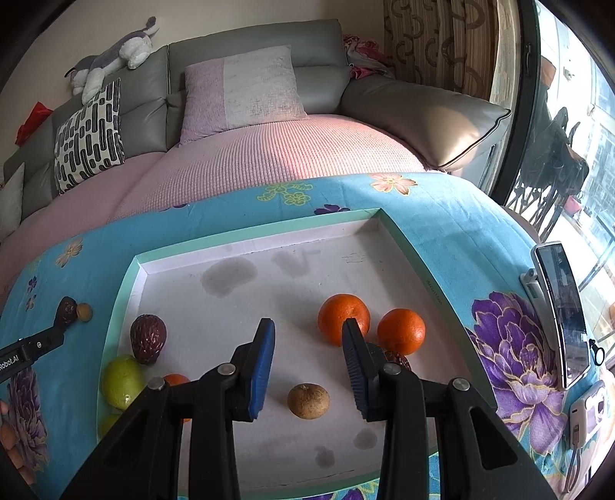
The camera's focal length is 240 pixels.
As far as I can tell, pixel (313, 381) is 6 in from the camera.
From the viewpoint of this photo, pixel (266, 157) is 17 in away.
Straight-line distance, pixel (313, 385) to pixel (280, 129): 23 in.
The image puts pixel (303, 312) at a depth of 8 in.
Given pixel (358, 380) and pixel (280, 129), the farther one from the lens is pixel (280, 129).
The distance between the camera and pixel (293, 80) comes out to 24 in.
